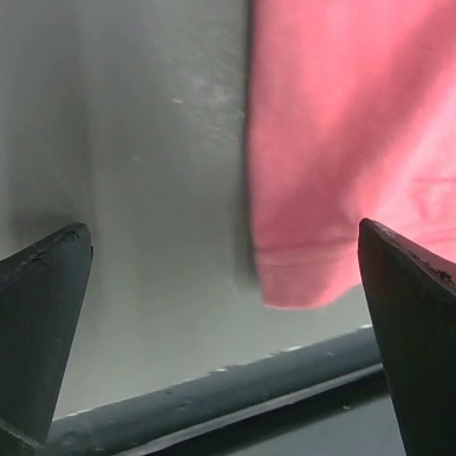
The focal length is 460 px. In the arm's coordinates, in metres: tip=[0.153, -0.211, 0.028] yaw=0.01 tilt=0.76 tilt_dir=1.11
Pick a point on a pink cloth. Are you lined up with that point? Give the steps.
Pink cloth: pixel (421, 71)
Where the gripper would land if lowered straight down: (202, 217)
Error right in the picture ≈ 0.082 m
Error up in the picture ≈ 0.050 m
Picture right, in the arm's axes = (cos(yaw), sin(yaw)) = (cos(0.01), sin(0.01)) = (1.000, 0.010)
Picture up, in the arm's axes = (-sin(yaw), cos(yaw)) = (-0.010, 1.000)
Move = error right × picture right + error up × picture up = 0.082 × (1.000, 0.010) + 0.050 × (-0.010, 1.000) = (0.082, 0.051) m
New position = tip + move = (0.153, -0.211) + (0.082, 0.051) = (0.235, -0.160) m
Distance to move = √(0.082² + 0.051²) = 0.097 m
Lined up (within 0.02 m)? 0.097 ≥ 0.02, so no
